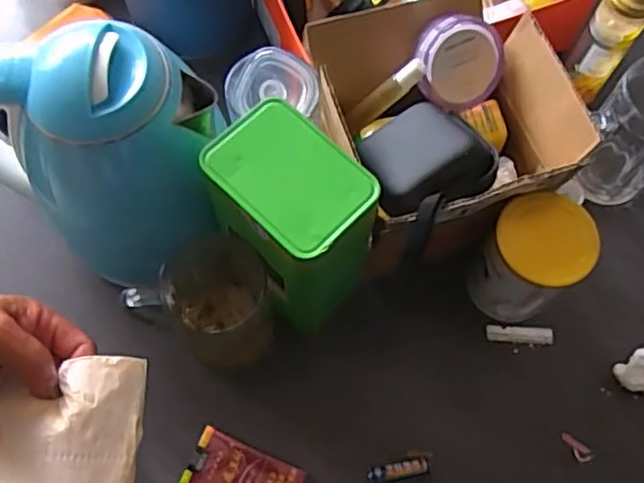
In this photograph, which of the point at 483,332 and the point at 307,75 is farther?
the point at 483,332

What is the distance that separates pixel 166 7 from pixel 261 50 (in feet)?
0.536

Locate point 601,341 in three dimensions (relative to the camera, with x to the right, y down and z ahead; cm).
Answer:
(24.1, 8.6, 57.4)

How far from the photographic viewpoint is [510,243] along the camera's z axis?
19.79 inches

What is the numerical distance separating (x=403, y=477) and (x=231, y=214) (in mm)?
249

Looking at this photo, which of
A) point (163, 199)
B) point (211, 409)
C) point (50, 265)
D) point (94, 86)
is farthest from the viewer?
point (50, 265)

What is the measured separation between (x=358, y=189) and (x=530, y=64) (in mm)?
217

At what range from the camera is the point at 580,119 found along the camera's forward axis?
50.1 centimetres

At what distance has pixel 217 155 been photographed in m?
0.429

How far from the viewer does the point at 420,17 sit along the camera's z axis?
54.7 centimetres

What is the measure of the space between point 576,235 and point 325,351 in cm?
22.0

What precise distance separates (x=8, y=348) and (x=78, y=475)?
85mm

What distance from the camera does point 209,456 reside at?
513 mm

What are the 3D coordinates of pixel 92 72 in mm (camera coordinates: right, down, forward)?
(-142, -104, 411)

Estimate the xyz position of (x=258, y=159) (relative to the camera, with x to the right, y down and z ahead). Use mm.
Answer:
(-41, -53, 429)

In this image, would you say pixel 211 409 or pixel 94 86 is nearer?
pixel 94 86

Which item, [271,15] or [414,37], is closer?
[414,37]

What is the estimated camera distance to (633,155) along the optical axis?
584 mm

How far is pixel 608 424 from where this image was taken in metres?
0.550

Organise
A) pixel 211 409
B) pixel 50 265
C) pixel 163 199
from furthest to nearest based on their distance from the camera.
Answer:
pixel 50 265, pixel 211 409, pixel 163 199

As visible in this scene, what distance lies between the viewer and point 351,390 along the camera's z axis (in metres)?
0.555

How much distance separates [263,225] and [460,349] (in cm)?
24.5

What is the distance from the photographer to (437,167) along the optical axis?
1.611ft
